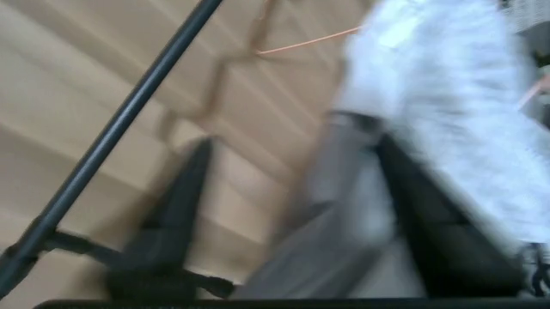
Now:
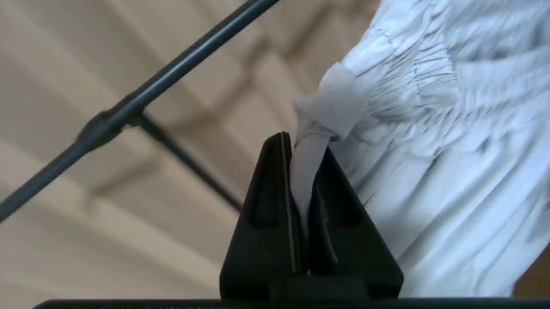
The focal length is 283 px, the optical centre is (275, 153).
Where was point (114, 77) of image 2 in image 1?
[27, 198]
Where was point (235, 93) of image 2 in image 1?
[165, 167]
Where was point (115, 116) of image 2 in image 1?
[26, 247]
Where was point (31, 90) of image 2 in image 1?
out of view
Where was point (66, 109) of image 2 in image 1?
out of view
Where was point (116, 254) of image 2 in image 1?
out of view
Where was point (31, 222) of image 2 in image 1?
out of view
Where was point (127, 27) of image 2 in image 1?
[27, 143]
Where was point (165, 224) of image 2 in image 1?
out of view
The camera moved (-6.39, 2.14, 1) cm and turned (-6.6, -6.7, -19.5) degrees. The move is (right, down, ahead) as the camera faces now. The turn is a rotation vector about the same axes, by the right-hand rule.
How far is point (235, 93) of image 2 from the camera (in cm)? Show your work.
Match in image 1: (165, 167)
Lens distortion: small
With the camera's turn undone = (165, 167) rotated by (6.6, 6.7, 19.5) degrees = (207, 104)
Shift in x = 207 - 235 = -28 px
Pixels from centre = 207 - 275 = -68 px
Depth = (focal length · move right - pixels from centre · move ahead) / shift = (283 · (-6.39) - (-68) · 1) / (-28) = (-1808.37 - (-68)) / (-28) = -1740.37 / (-28) = 62.2 cm
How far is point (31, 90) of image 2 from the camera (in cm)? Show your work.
Match in image 1: out of view, so can't triangulate
Depth by eye ≈ 46.3 cm
